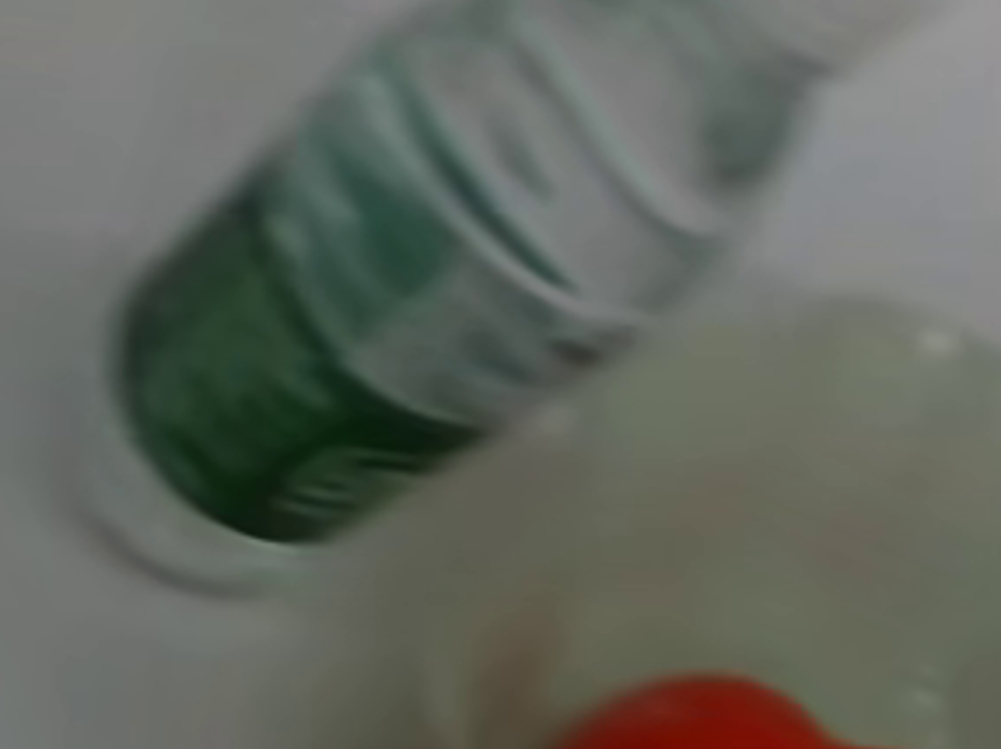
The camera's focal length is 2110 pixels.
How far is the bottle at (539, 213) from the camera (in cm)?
29.4
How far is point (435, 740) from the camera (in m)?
0.398
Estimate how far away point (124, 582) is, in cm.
37.4
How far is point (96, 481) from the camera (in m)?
0.360
